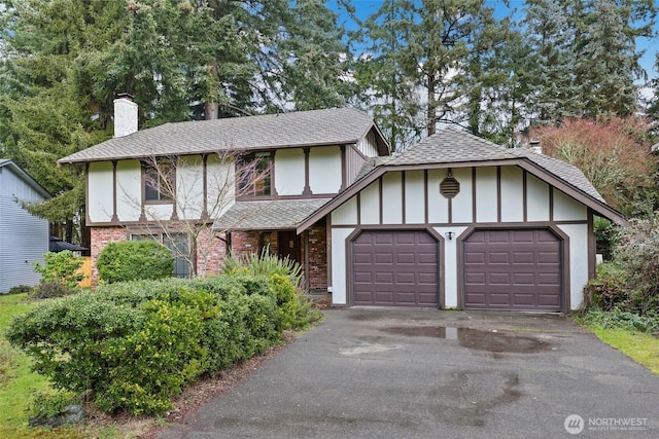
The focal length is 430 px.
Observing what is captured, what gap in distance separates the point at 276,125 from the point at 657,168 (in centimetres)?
1758

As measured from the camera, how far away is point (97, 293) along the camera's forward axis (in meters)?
4.95

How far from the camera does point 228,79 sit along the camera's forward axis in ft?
78.4

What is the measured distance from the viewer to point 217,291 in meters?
6.01

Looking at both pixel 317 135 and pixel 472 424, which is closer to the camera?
pixel 472 424

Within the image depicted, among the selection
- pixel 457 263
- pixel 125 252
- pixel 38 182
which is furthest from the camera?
pixel 38 182

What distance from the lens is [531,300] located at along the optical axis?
35.6 ft

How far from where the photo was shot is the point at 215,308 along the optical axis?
5.36 m

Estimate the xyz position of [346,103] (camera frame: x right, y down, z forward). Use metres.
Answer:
(1.03, -7.04, 25.80)

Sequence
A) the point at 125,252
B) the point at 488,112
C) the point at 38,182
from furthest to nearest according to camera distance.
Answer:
the point at 488,112 > the point at 38,182 > the point at 125,252

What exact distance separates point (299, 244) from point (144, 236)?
18.9 ft

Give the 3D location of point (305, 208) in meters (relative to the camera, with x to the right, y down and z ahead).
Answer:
(-0.80, -0.37, 14.00)

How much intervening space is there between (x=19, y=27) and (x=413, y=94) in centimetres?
2389

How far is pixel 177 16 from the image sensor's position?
66.1 ft

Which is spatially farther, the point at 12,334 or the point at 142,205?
the point at 142,205

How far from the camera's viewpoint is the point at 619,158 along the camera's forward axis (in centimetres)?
1862

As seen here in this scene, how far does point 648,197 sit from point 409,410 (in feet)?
63.8

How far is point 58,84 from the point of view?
21.6 meters

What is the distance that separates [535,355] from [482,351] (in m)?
0.82

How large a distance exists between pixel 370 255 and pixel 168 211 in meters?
7.99

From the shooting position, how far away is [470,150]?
11062 millimetres

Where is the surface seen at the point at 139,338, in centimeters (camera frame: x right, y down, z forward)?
(-192, 120, 430)

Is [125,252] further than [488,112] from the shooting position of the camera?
No
